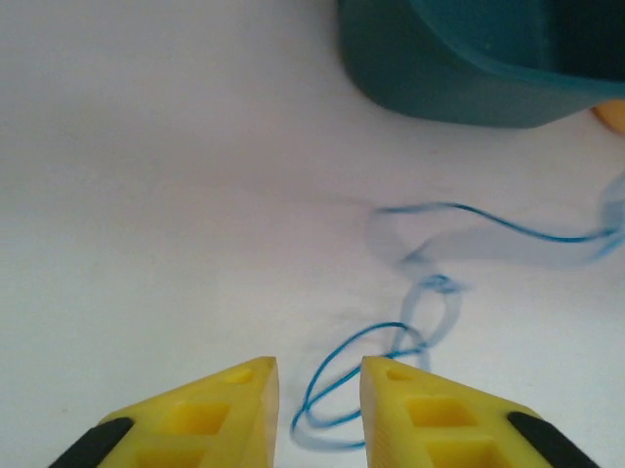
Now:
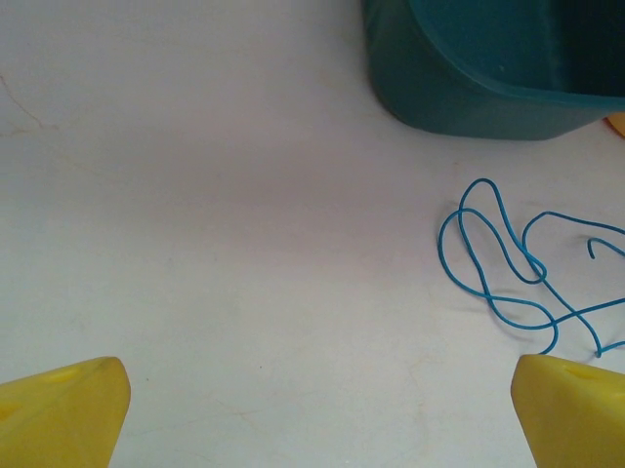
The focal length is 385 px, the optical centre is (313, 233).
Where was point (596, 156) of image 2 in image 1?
[580, 148]
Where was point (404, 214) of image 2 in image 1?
[373, 210]
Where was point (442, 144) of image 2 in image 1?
[419, 130]
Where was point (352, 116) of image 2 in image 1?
[316, 93]
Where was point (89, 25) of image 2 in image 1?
out of view
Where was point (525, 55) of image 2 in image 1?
[513, 31]
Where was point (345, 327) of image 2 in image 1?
[300, 341]
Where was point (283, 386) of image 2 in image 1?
hidden
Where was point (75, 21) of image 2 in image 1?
out of view
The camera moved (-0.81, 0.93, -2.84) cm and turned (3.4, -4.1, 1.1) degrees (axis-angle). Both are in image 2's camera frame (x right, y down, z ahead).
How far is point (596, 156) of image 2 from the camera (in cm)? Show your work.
Same point in image 1: (580, 148)
Lens distortion: small
Without the rotation = (580, 148) rotated by (-3.4, 4.1, -1.1) degrees = (618, 162)
Disparity in x = 618 - 596 = 22 px
Pixels from centre = 618 - 313 = 305 px
Depth = (focal length * move right - pixels from centre * move ahead) / disparity = (385 * (-0.81) - 305 * (-2.84)) / 22 = (-311.85 - (-866.2)) / 22 = 554.35 / 22 = 25.2 cm
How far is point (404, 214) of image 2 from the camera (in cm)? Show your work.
Same point in image 1: (373, 210)
Lens distortion: small
Without the rotation = (373, 210) rotated by (-3.4, 4.1, -1.1) degrees = (401, 231)
Disparity in y = 231 - 214 = 17 px
Pixels from centre = 231 - 233 = -2 px
Depth = (focal length * move down - pixels from centre * move ahead) / disparity = (385 * 0.93 - (-2) * (-2.84)) / 17 = (358.05 - 5.68) / 17 = 352.37 / 17 = 20.7 cm
